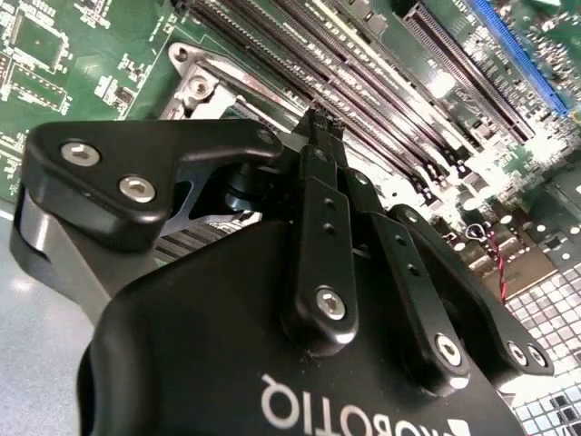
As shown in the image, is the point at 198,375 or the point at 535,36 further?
the point at 535,36

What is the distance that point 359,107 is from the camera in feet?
0.53

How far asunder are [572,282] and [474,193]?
6.7cm

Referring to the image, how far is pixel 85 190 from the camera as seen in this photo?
70mm

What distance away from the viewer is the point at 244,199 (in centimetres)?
11.7

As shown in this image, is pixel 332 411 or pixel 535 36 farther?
pixel 535 36

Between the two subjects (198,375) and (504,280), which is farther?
(504,280)

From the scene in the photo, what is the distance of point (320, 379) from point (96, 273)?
0.152 ft

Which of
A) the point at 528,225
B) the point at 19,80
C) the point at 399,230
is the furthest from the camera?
the point at 528,225

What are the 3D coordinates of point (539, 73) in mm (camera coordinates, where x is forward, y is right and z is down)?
(146, 103, -59)

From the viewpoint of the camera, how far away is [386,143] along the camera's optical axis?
17.4 centimetres

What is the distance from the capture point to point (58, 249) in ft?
0.24

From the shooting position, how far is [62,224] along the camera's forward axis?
73 millimetres

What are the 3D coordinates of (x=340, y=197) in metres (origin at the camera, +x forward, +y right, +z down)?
(0.105, 0.015, -0.006)

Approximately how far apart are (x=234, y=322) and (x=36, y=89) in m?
0.14

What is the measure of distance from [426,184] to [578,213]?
0.08 m

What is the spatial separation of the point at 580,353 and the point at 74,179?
22.4cm

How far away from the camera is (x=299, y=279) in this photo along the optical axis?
72 mm

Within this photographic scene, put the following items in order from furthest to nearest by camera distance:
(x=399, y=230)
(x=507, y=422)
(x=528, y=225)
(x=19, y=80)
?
(x=528, y=225)
(x=19, y=80)
(x=399, y=230)
(x=507, y=422)

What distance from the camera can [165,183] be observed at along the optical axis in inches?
3.22

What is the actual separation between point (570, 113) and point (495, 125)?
0.03m

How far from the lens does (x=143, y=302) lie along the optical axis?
6.0 centimetres

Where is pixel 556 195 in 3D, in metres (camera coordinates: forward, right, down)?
(0.193, 0.145, -0.011)
